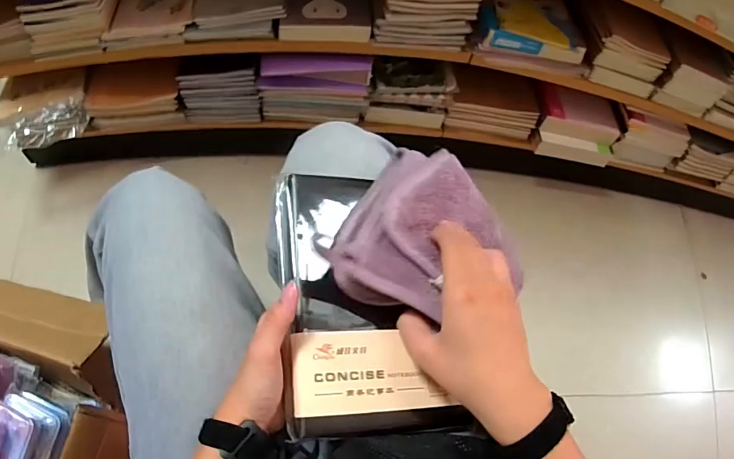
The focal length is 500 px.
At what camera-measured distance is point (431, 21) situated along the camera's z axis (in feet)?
2.429

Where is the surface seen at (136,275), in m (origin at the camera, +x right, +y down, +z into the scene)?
(-0.195, 0.033, 0.388)

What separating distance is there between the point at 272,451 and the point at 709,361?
1117 millimetres

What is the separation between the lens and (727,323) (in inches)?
40.90

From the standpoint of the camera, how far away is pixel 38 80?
786 mm

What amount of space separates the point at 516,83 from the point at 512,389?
0.747 m

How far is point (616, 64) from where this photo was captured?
0.786 m

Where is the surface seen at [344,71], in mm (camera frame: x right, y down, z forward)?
(-35, -276, 826)

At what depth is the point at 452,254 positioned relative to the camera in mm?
352

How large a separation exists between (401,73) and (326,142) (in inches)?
18.97

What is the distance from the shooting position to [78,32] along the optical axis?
0.668 meters

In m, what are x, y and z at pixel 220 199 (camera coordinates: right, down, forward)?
(-0.252, -0.058, 0.839)

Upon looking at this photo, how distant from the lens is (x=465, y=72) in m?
0.899

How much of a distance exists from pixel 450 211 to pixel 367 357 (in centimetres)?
13.7

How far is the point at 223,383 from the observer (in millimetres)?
378

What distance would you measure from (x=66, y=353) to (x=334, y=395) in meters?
0.430

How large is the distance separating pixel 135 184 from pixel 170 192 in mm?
39

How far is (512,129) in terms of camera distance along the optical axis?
0.965 m
